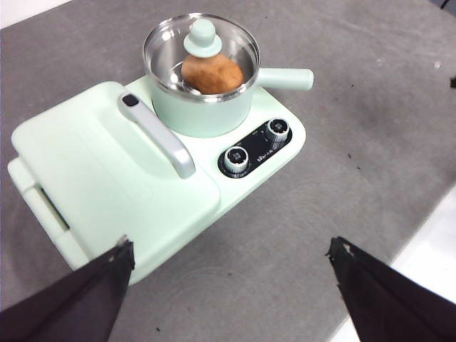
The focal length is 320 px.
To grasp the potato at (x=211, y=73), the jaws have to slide left.
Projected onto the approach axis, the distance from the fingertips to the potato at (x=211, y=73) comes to 34cm.
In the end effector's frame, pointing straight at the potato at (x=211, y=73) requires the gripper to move up.
